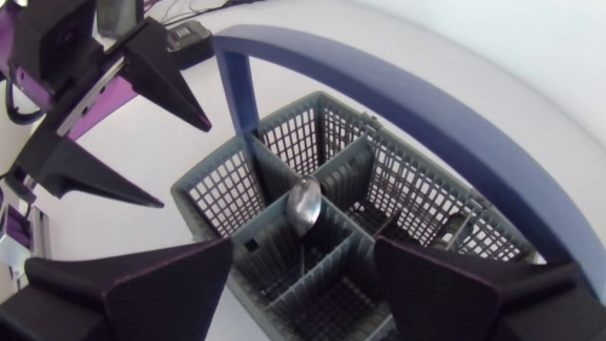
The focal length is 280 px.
How far from the camera would you say the blue handle seen at column 416, row 103 is? Give it in cm.
6.7
Need the farther of the surface at column 446, row 259 and the surface at column 272, row 218 from the camera.
surface at column 272, row 218
Find how much deeper the surface at column 174, row 4 is than the surface at column 404, row 50 in this image. Give it in cm.
44.6
How far into the scene is the surface at column 411, row 25, counting from the camera? Give it in cm.
58.0
Judge whether the surface at column 317, row 207 lies more than 30 centimeters away from the camera.
no
